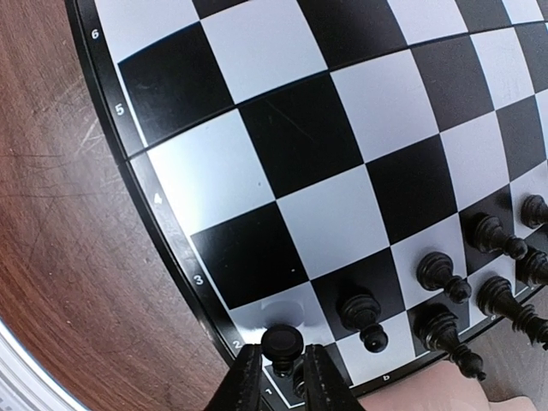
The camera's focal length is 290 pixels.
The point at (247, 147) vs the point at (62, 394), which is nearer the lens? The point at (247, 147).
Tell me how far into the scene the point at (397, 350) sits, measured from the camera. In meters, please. 0.110m.
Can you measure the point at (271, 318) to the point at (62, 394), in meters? 0.170m.
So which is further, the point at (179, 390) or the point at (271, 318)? The point at (179, 390).
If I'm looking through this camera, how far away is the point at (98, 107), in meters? 0.083m.
